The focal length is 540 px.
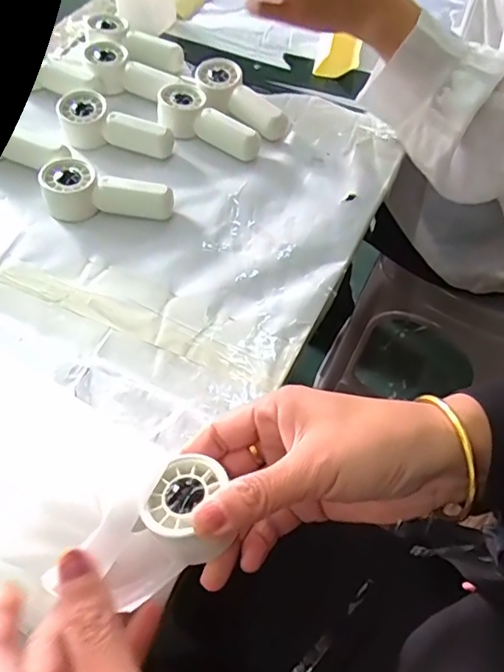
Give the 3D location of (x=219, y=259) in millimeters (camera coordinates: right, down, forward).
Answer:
(-28, -64, 453)

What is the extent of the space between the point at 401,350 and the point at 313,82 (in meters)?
0.732

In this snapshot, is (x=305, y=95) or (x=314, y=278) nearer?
(x=314, y=278)

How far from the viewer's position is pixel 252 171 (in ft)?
1.695

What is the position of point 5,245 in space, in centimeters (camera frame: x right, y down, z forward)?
(-20.7, -7.6, 45.2)

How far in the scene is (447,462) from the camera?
0.870 ft

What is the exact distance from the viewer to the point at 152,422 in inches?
14.52

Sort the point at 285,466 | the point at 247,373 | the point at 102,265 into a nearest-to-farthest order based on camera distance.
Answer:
the point at 285,466 → the point at 247,373 → the point at 102,265

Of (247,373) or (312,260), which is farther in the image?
(312,260)

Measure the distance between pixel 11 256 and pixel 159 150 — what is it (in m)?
0.170

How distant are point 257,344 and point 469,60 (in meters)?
0.298

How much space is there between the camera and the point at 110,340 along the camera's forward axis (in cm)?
40.9

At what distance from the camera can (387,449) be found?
25.6 cm

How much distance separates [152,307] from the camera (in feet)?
1.397

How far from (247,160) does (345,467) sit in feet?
1.169

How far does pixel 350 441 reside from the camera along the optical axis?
0.851ft

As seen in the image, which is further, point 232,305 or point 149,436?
point 232,305

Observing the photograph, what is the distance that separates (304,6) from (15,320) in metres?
0.349

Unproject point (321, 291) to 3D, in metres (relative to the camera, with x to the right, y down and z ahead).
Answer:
(0.057, -0.037, 0.442)

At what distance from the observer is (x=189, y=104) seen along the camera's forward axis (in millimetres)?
526

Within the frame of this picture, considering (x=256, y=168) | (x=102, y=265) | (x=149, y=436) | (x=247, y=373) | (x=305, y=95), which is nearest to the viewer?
(x=149, y=436)

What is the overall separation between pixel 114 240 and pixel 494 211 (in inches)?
18.50

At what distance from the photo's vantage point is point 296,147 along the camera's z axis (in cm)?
54.4
